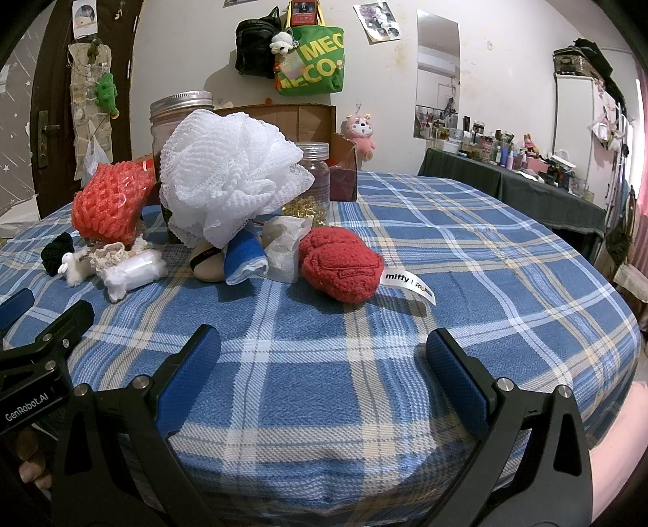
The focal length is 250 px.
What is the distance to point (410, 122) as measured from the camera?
1.215 meters

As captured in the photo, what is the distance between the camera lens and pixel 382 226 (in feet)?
0.775

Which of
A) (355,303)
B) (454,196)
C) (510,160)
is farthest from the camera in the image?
(510,160)

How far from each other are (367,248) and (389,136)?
53.67 inches

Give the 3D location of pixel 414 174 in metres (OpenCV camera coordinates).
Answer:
(0.556, -0.502, 1.371)

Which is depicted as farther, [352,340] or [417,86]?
[417,86]

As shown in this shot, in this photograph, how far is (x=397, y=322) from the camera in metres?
0.121

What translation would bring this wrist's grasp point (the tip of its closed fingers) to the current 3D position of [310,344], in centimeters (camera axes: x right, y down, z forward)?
(-0.6, 0.2, -2.1)

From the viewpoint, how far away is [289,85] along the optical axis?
964 millimetres

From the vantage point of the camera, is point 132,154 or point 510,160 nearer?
point 510,160

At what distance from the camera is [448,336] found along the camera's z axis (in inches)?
3.52

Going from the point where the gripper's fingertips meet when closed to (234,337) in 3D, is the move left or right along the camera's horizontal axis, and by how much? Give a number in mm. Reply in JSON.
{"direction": "left", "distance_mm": 43}

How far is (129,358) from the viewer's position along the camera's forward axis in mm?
87

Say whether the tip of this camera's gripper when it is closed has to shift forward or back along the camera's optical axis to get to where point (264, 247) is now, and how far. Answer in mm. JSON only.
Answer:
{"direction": "forward", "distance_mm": 32}

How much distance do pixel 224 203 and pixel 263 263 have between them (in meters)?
0.037

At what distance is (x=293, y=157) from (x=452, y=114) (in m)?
1.552

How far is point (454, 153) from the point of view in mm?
1156

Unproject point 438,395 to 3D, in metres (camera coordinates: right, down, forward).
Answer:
(0.046, 0.055, 0.081)

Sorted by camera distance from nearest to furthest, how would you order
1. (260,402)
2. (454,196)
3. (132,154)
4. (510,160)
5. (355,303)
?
(260,402), (355,303), (454,196), (510,160), (132,154)

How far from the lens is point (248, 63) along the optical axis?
90.4 centimetres

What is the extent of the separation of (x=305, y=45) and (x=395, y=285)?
4.007 ft

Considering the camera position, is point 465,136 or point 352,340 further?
point 465,136

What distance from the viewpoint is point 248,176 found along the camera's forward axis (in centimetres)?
11.7

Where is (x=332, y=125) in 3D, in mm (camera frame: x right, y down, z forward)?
(22, -276, 470)

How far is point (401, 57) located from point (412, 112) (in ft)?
1.155

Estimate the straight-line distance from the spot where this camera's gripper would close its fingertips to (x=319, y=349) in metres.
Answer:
0.024

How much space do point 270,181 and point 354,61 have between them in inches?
54.66
